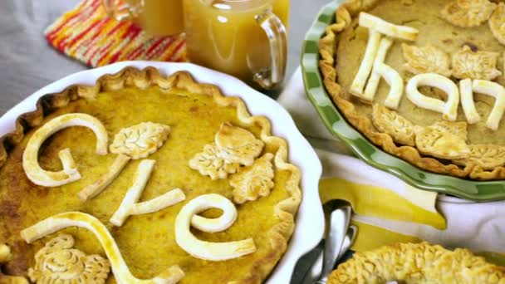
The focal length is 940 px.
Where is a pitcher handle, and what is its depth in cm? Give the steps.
Pixel: (275, 51)
Opposite edges: (271, 9), (273, 88)
Apparent size = √((273 - 271)² + (88 - 9)²) = 79 px
Actual size ≈ 7.6 cm
Distance = focal length · actual size / apparent size = 940 · 7.6 / 79 = 90.4 cm
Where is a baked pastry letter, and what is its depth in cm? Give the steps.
Pixel: (63, 154)
Opposite edges: (28, 177), (96, 119)
Apparent size = √((96 - 28)² + (177 - 119)²) = 89 px
Actual size ≈ 7.9 cm
Distance = focal length · actual size / apparent size = 940 · 7.9 / 89 = 83.4 cm
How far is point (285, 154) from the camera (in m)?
0.837
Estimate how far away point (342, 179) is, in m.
0.859
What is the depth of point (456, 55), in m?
0.919
